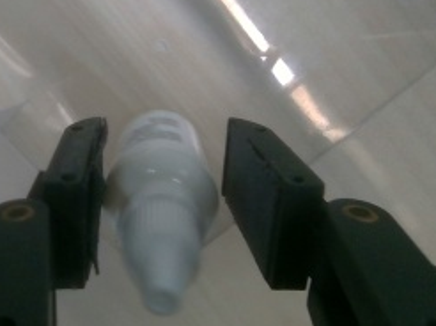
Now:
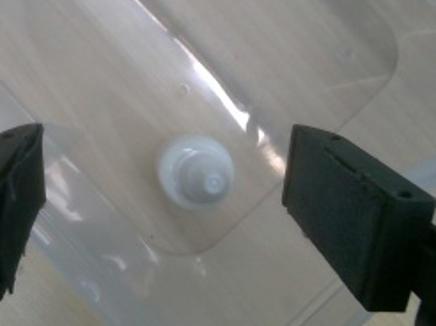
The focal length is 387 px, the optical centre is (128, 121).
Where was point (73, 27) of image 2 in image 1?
out of view
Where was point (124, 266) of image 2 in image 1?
hidden
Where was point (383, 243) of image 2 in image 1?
on the gripper
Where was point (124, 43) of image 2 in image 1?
out of view
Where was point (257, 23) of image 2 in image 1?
out of view
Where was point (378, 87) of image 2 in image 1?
out of view
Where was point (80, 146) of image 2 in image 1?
[21, 124]
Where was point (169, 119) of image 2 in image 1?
[142, 88]
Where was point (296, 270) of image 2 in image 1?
hidden
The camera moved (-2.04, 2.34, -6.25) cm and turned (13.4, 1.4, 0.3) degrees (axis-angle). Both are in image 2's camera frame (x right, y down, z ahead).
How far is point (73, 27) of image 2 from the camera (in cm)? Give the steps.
Same point in image 1: out of view, so can't triangulate
Depth ≈ 21.3 cm
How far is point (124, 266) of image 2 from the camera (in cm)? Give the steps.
Same point in image 1: hidden, so can't triangulate
Depth ≈ 20.9 cm
